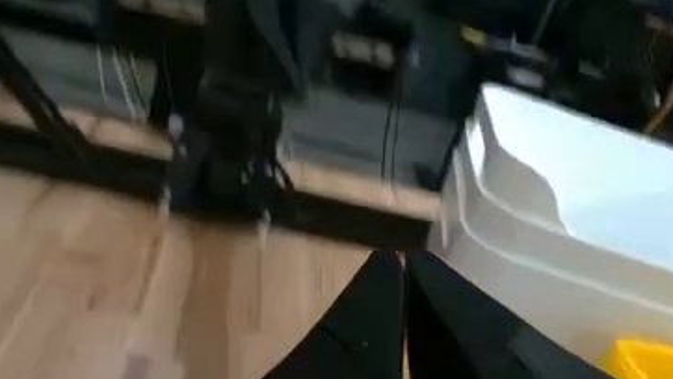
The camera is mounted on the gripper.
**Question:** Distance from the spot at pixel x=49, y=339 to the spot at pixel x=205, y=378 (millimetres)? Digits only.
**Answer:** 121

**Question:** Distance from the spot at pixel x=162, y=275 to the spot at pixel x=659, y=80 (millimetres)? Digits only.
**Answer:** 2484

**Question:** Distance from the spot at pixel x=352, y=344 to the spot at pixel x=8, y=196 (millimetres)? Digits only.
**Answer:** 626

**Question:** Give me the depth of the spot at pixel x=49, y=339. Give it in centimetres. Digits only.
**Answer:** 46.4

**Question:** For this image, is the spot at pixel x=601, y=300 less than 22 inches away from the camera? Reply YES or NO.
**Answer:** YES

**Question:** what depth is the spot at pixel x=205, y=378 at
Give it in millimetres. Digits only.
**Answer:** 477

